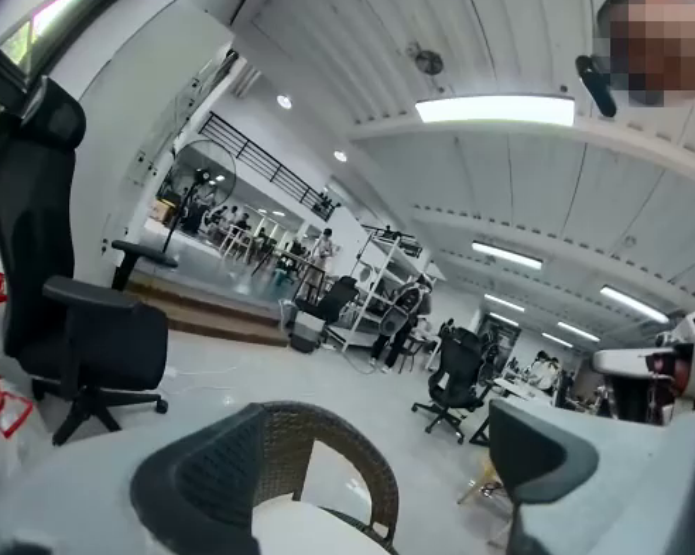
**Please estimate how far the point at (447, 414) lies from the wicker chair seen at (355, 461).
A. 3.4 meters B. 10.1 meters C. 2.0 meters D. 5.9 meters**
C

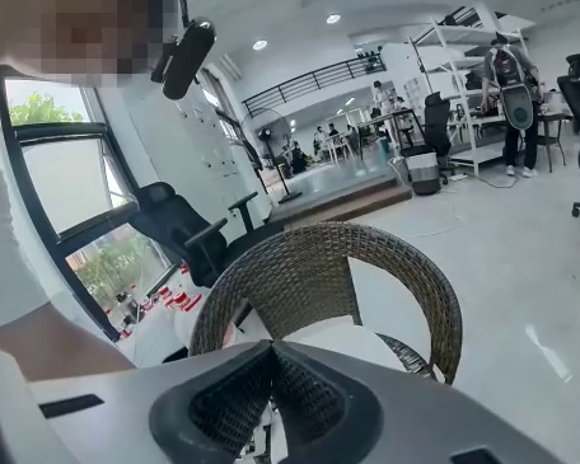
**Please estimate how far the point at (296, 333) lies from the point at (444, 212).
A. 1.7 meters B. 1.0 meters**
A

